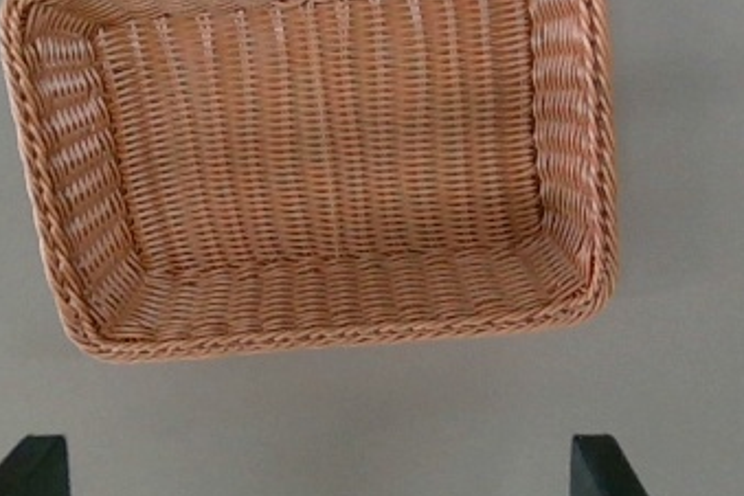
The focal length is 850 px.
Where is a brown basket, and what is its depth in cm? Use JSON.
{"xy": [297, 143], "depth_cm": 54.8}
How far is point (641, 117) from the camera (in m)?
0.544
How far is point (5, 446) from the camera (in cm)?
60.1
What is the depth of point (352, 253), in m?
0.566
